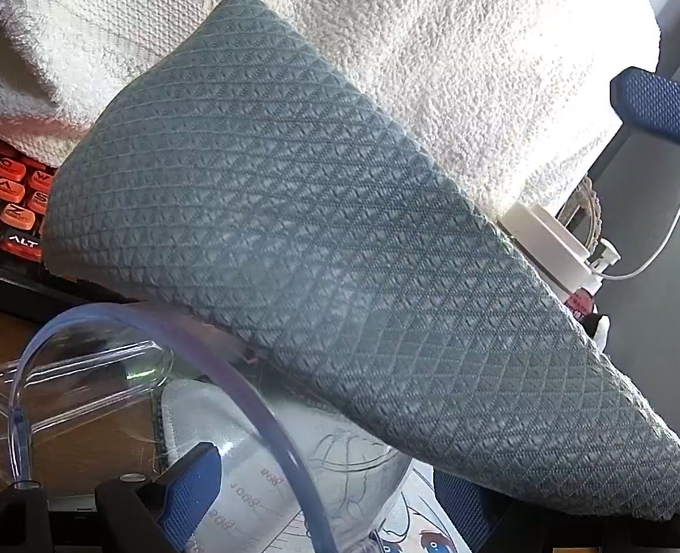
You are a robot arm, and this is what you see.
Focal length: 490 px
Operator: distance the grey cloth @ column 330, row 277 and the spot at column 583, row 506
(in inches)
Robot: Around 2.3 inches, point to point.
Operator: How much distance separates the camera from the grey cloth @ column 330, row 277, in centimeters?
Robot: 7.4 centimeters, roughly.
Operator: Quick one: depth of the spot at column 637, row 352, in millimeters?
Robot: Roughly 485 millimeters from the viewpoint.
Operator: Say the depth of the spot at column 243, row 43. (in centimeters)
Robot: It's 7.8 centimeters away.
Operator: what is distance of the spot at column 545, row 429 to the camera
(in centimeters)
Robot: About 6.7 centimeters from the camera.
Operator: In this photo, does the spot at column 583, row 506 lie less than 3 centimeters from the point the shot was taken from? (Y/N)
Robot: N
